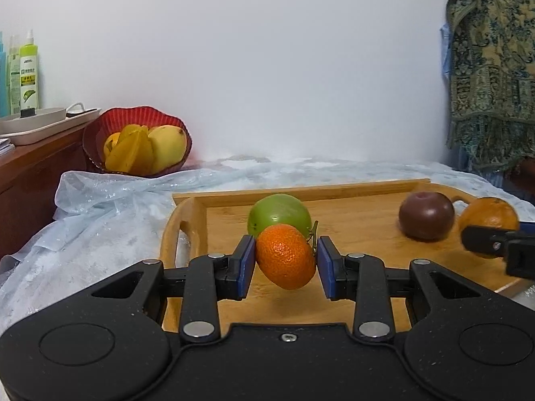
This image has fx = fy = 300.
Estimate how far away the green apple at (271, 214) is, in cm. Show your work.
True span: about 5.5 cm
Opposite edges: (249, 214), (310, 216)
Apparent span = sqrt((310 - 249)^2 + (216 - 214)^2) = 61 px
Depth = focal length * true span / apparent span = 300 * 5.5 / 61 = 27.0 cm
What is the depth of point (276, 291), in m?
0.232
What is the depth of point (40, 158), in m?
0.341
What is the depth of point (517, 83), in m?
0.692
